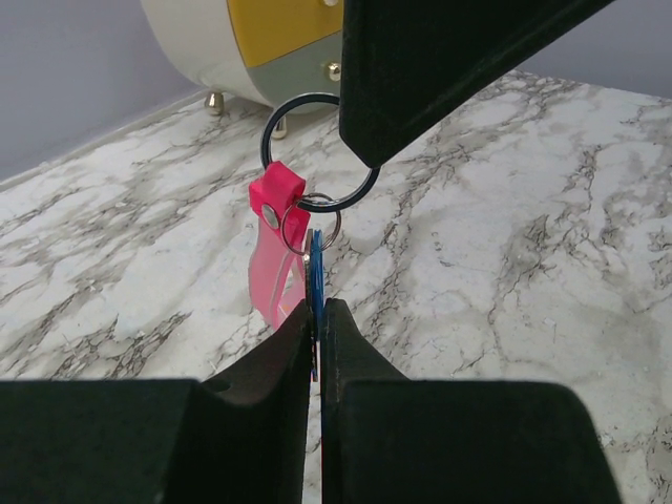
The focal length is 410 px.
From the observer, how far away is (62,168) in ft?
1.60

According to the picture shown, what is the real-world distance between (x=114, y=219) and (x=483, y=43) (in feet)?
1.34

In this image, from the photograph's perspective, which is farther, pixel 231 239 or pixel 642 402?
pixel 231 239

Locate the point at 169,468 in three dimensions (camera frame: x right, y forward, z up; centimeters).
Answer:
(-1.2, 2.9, -1.5)

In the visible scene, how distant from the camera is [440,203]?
381 millimetres

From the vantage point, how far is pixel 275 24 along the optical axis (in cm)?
40.1

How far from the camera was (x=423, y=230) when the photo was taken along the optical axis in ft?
1.17

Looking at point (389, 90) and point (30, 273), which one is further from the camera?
point (30, 273)

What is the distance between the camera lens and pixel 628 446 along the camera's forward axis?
218 millimetres

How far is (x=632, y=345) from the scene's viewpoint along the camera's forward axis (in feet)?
0.85

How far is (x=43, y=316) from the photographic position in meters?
0.32

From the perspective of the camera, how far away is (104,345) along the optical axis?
294 mm

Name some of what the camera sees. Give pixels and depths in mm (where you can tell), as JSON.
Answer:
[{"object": "blue key", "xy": [315, 268], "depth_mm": 125}, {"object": "keyring", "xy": [268, 130]}]

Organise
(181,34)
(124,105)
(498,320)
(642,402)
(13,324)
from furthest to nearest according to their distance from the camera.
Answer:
(124,105) > (181,34) > (13,324) > (498,320) > (642,402)

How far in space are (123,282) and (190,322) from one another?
3.25 inches

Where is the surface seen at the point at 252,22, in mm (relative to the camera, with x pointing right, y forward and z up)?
(-82, 382, 220)

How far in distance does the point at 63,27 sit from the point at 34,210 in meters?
0.22

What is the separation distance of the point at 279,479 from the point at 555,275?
0.30m
